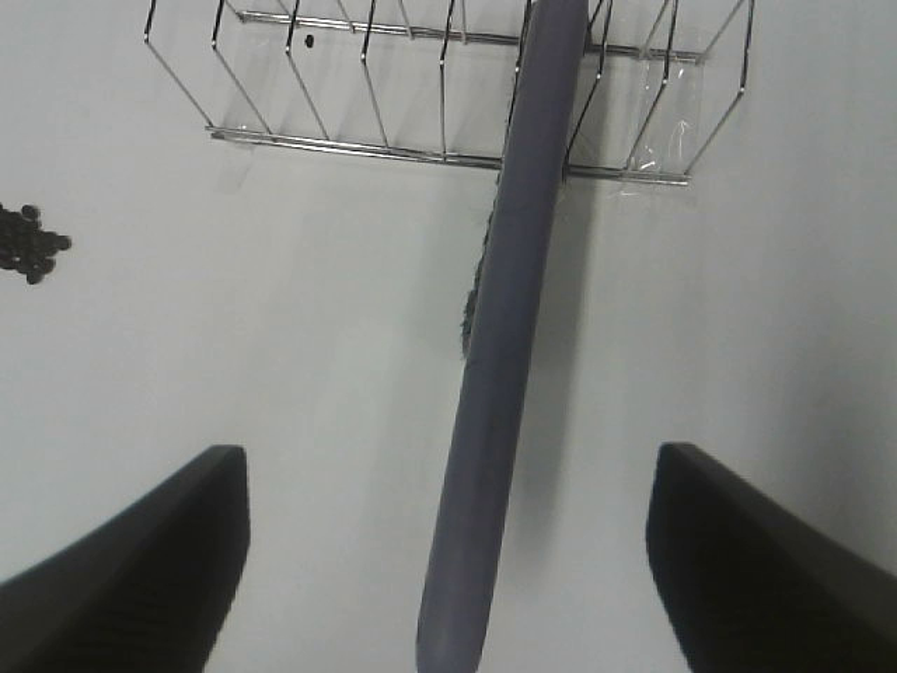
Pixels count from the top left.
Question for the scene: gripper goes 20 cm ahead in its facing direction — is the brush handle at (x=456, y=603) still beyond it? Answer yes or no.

No

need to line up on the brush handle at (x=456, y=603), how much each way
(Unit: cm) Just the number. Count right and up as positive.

[+0.5, -13.3]

